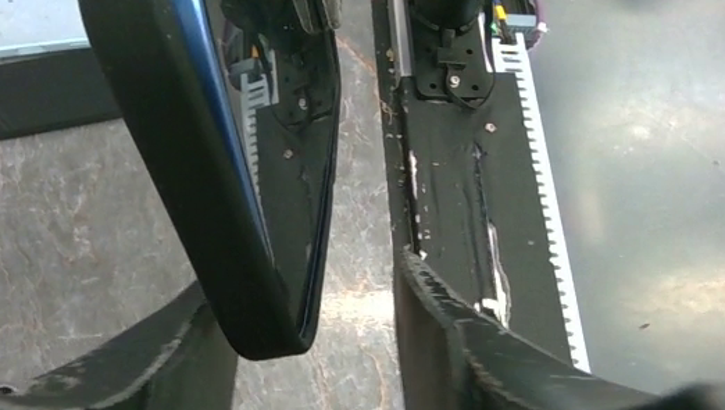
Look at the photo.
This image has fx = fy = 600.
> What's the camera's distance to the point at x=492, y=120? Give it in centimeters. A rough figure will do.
Depth: 56 centimeters.
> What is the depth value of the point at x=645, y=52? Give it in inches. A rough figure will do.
I'd say 24 inches.
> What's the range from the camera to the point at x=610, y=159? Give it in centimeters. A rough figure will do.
Maybe 56 centimeters.
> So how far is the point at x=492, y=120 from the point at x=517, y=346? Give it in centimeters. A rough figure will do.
I get 49 centimeters.
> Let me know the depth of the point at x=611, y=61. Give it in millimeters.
That's 609 millimeters.
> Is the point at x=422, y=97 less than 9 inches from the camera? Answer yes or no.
No.
